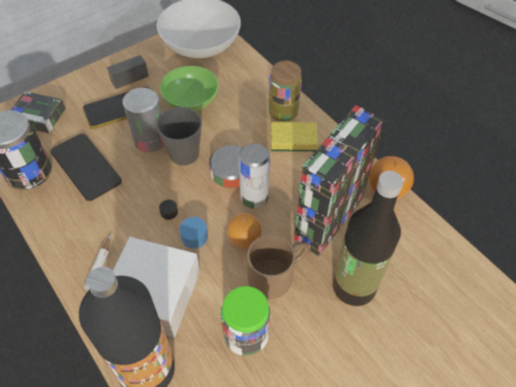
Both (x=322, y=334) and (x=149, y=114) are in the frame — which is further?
(x=149, y=114)

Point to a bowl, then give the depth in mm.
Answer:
[198, 27], 1312 mm

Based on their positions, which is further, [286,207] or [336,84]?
[336,84]

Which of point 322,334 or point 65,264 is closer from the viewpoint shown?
point 322,334

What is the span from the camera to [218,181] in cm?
103.5

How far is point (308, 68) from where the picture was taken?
7.239ft

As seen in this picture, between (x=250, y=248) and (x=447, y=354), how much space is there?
35.5 cm

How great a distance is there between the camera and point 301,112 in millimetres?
1160

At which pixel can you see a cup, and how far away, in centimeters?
[181, 129], 107.8 centimeters

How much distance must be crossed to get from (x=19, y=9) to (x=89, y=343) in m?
0.754

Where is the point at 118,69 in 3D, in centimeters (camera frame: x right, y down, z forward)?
(-30.3, -26.8, 117.1)

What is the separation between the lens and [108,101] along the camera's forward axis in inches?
45.82

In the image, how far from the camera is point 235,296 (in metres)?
0.795

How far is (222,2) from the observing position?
4.211 feet

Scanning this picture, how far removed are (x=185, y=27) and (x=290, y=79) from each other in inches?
15.49

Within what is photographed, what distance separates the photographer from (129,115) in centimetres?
101.0

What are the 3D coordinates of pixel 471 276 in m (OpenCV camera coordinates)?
(0.369, 0.145, 0.937)

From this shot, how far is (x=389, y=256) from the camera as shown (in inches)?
30.66

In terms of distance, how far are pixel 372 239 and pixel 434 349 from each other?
253 millimetres
